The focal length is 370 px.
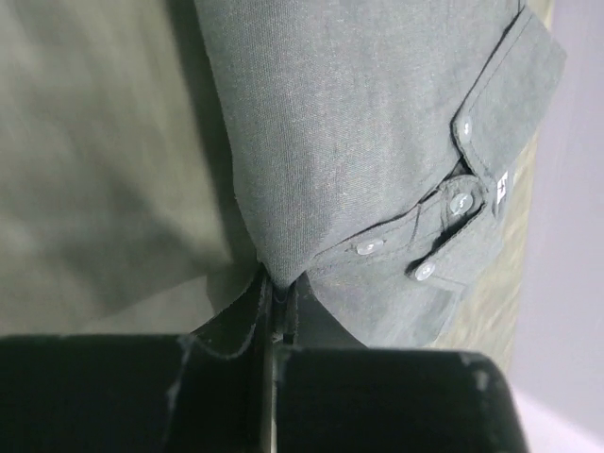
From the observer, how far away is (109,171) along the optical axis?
10.7cm

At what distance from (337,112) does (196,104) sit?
46 mm

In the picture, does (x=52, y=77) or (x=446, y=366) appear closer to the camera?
(x=446, y=366)

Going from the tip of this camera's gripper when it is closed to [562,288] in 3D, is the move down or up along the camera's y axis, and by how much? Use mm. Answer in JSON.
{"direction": "down", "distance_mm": 58}

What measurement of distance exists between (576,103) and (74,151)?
36.5 centimetres

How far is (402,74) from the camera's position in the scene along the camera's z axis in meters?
0.145

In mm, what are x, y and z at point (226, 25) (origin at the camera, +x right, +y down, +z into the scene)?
(-21, -56, 101)

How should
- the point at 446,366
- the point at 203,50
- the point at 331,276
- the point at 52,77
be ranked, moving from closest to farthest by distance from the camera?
the point at 446,366 < the point at 52,77 < the point at 203,50 < the point at 331,276

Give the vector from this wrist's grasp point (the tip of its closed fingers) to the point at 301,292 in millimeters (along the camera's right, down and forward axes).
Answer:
(6, 1, -38)

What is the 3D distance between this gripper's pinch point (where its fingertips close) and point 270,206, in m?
0.039

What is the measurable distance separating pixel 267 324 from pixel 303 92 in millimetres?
68

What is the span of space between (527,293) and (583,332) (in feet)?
0.274

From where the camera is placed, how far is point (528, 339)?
23.81 inches

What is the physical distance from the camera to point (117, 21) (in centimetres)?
9.6

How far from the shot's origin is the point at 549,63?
0.216 meters

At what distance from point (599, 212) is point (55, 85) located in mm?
446

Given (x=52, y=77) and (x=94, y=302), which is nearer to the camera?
(x=52, y=77)

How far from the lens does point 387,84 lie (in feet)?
0.458

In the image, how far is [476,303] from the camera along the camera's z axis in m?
0.405

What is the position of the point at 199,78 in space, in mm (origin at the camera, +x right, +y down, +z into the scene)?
(-32, -47, 116)

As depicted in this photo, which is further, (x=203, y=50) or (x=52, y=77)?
(x=203, y=50)

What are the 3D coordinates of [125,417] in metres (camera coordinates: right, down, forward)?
(-0.014, 0.015, 0.029)

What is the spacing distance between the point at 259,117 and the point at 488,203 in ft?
0.505

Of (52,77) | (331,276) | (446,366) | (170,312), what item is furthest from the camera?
(331,276)

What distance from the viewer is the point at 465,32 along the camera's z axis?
16.9 cm

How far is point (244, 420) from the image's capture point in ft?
0.202

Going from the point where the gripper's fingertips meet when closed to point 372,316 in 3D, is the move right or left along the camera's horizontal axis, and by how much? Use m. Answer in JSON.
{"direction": "right", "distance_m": 0.043}
